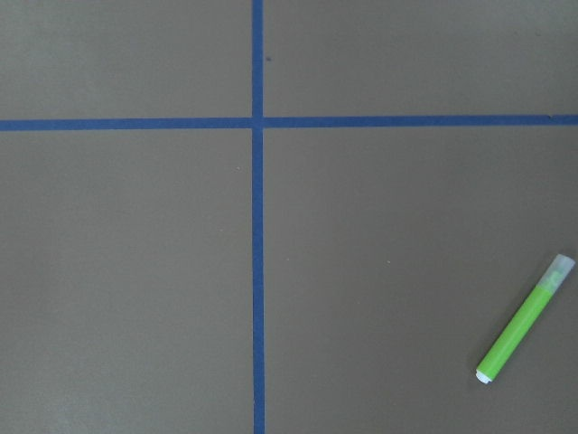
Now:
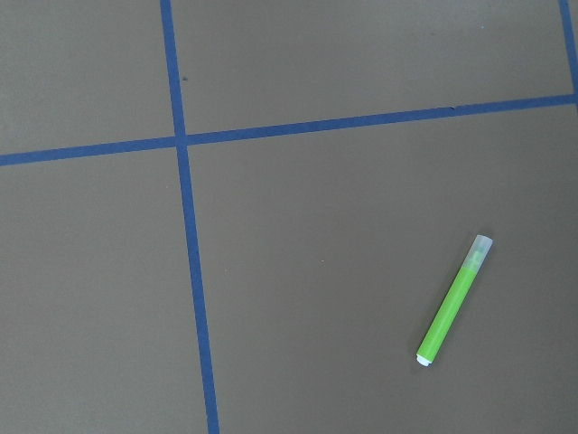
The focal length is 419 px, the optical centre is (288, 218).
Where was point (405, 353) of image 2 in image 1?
[464, 368]
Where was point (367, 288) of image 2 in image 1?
[432, 297]
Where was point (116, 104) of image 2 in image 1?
[197, 78]
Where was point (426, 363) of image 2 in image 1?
[486, 380]
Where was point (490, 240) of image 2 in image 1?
[572, 262]
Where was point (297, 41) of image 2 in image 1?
[389, 28]
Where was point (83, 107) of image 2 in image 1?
[163, 78]
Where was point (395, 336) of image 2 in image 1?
[455, 350]
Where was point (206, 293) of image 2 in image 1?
[266, 281]
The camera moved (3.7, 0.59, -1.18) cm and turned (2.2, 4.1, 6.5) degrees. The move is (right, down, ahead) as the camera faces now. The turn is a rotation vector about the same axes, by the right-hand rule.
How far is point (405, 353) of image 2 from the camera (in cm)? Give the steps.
Match in image 1: (464, 368)
Lens distortion: small
Corrected for the turn = (464, 368) rotated by (-2.2, -4.1, -6.5) degrees = (448, 363)
Disparity in x = 448 - 405 = 43 px
Pixels from centre = 448 - 288 = 160 px
Depth = (focal length * move right - pixels from centre * move ahead) / disparity = (419 * 3.7 - 160 * (-1.18)) / 43 = (1550.3 - (-188.8)) / 43 = 1739.1 / 43 = 40.4 cm
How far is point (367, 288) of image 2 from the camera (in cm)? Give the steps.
Match in image 1: (432, 297)
Lens distortion: small
Corrected for the turn = (432, 297) rotated by (-2.2, -4.1, -6.5) degrees = (409, 297)
Disparity in x = 409 - 367 = 42 px
Pixels from centre = 409 - 288 = 121 px
Depth = (focal length * move right - pixels from centre * move ahead) / disparity = (419 * 3.7 - 121 * (-1.18)) / 42 = (1550.3 - (-142.78)) / 42 = 1693.08 / 42 = 40.3 cm
